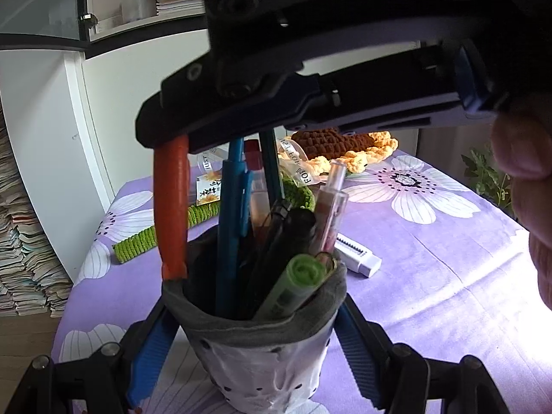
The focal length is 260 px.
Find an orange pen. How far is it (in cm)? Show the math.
Position in the image: (171, 206)
Opposite edges: (153, 208), (188, 208)
Size in pixels = 188 - 153 = 35 px
True size ≈ 1.2 cm
Distance = focal length · true size / size in pixels = 260 · 1.2 / 35 = 8.9 cm
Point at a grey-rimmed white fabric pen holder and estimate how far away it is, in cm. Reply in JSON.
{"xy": [262, 361], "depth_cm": 8.0}
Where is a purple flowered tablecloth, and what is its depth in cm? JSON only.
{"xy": [451, 275], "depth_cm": 20.0}
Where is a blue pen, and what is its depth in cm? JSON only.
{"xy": [230, 223], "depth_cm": 9.8}
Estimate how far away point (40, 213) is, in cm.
56.0
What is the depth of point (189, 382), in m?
0.149
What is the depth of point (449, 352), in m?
0.140
